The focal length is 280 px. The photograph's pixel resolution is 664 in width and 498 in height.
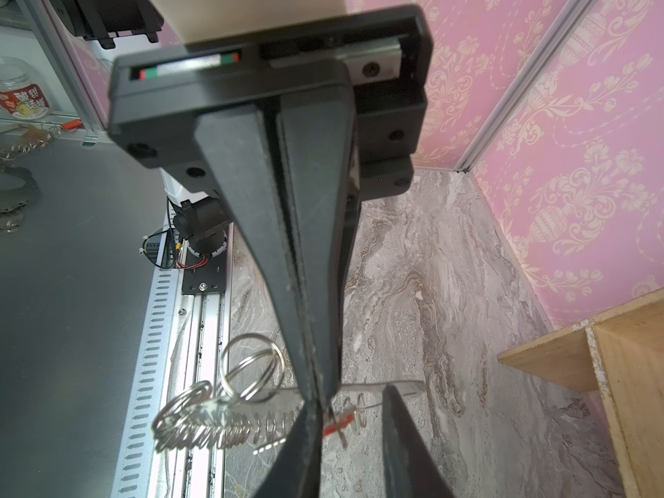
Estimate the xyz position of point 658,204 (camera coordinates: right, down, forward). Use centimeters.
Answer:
(59.6, -7.6, 46.3)

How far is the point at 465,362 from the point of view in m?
0.555

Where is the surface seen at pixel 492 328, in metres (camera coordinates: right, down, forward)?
(0.363, 0.167, 0.606)

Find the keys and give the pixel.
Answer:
(336,424)

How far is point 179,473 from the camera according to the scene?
0.401 metres

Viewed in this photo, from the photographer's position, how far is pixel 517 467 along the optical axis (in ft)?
1.559

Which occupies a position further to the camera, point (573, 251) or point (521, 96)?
point (521, 96)

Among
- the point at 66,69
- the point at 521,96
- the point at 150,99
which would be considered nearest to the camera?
the point at 150,99

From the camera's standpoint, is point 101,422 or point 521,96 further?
point 521,96

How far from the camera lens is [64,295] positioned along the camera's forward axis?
1.590 ft

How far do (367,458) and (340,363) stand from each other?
1.501 ft

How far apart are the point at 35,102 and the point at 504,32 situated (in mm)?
1040

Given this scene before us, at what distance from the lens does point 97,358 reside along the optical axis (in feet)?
1.473

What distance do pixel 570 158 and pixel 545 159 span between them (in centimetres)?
6.2

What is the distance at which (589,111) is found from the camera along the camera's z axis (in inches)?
22.35

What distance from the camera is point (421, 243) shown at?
0.692 meters

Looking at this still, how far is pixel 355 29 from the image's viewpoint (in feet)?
0.273

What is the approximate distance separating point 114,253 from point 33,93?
39.8 centimetres
